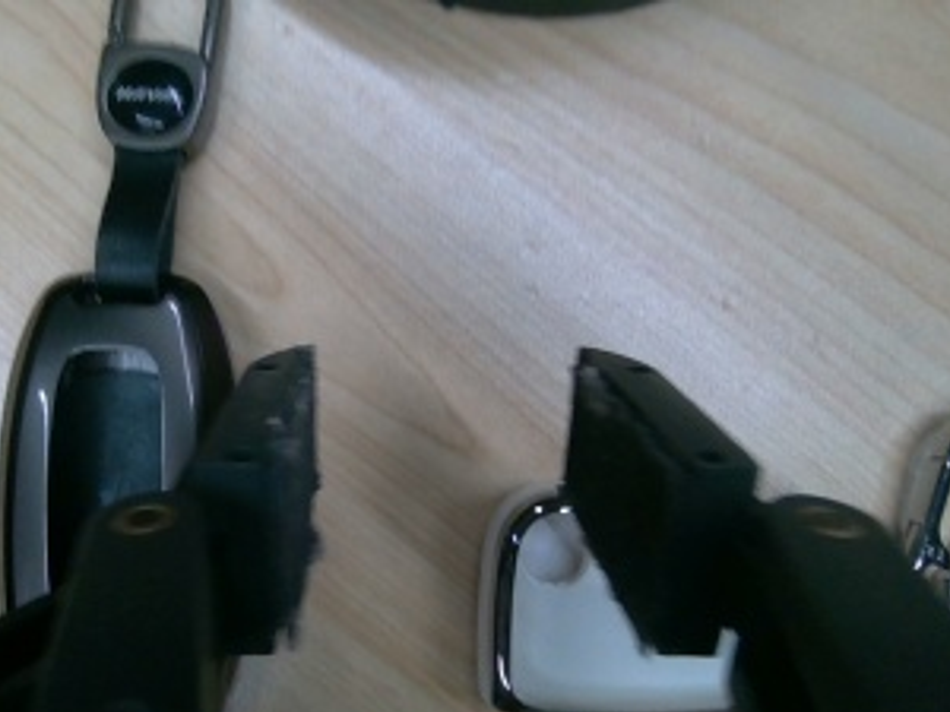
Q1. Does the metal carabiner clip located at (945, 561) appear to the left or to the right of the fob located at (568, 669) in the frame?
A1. right

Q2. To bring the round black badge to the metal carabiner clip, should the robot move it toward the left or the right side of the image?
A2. right

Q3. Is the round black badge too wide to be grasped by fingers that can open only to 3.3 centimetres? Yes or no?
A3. no

